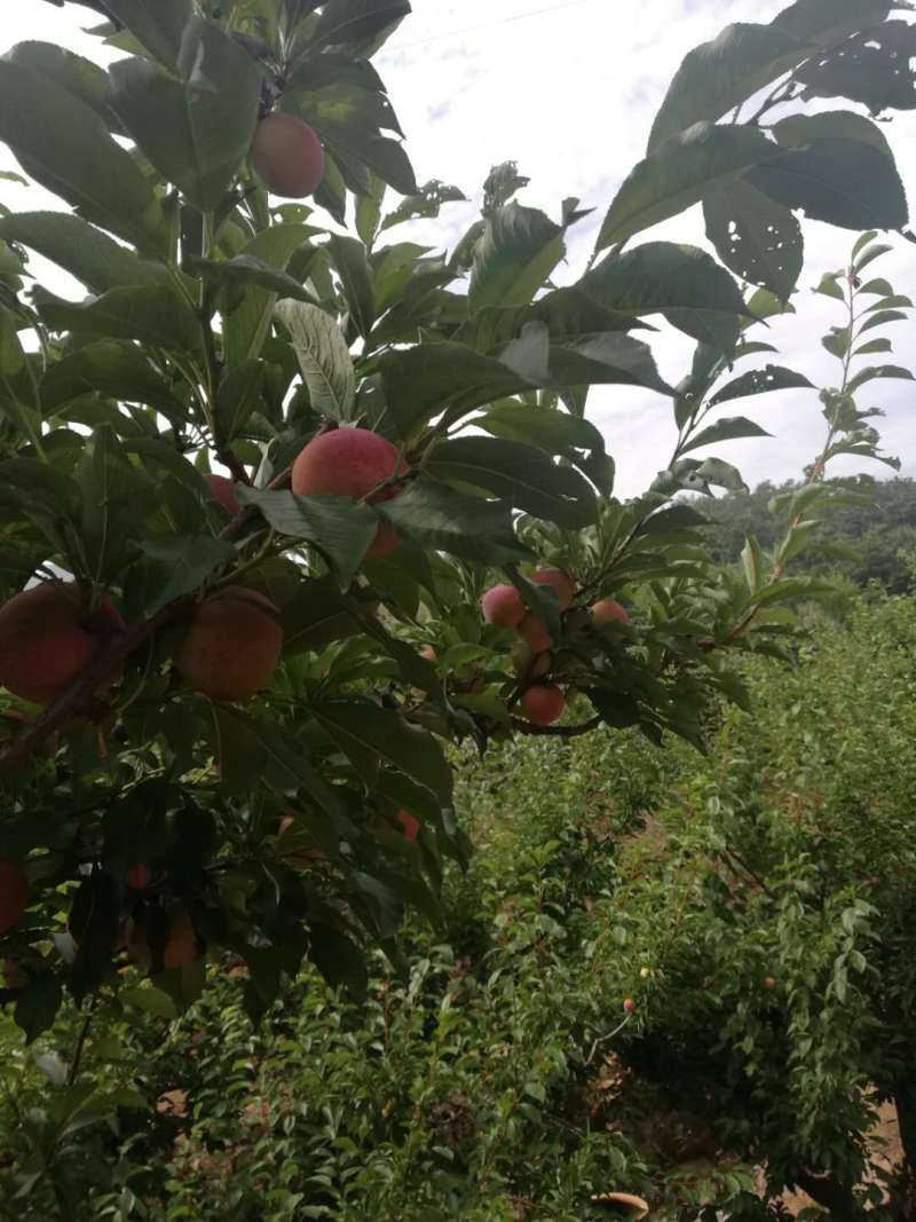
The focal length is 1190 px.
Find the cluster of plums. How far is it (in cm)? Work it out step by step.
Pixel: (541, 638)
Opposite edges: (542, 725), (543, 568)
Size in the image = sqrt((543 - 542)^2 + (725 - 568)^2) = 157 px
Actual size ≈ 15.6 cm
Distance from the camera = focal length * actual size / size in the image = 1190 * 15.6 / 157 = 118.2 cm
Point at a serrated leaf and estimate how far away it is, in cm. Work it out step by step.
Pixel: (194, 111)
Opposite edges: (190, 18), (196, 206)
Size in the image = sqrt((196 - 190)^2 + (206 - 18)^2) = 188 px
Actual size ≈ 9.2 cm
Distance from the camera = focal length * actual size / size in the image = 1190 * 9.2 / 188 = 58.2 cm
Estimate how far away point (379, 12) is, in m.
0.784
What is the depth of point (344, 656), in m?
1.018
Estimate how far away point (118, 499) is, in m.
0.679
